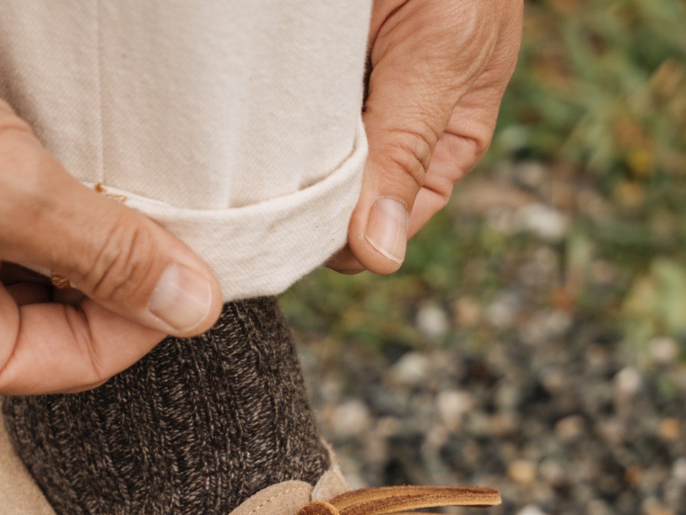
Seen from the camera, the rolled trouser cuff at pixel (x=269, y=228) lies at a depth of 0.578 meters.
